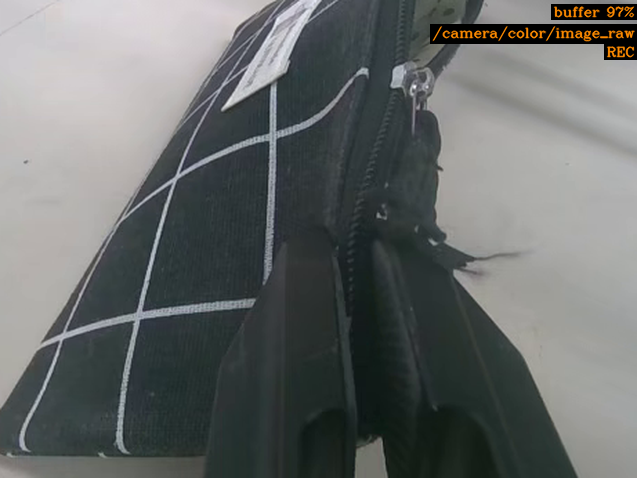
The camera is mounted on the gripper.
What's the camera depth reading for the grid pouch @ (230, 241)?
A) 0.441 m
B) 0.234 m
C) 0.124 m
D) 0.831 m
C
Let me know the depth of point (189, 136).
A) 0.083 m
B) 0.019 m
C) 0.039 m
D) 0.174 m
D
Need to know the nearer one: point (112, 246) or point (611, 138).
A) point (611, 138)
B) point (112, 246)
B
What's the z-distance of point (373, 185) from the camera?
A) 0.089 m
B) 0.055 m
A
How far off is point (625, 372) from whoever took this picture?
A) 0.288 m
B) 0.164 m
B
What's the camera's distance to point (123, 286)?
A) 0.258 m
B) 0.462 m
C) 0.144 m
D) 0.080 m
C
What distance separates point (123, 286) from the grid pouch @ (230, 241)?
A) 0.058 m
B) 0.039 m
B
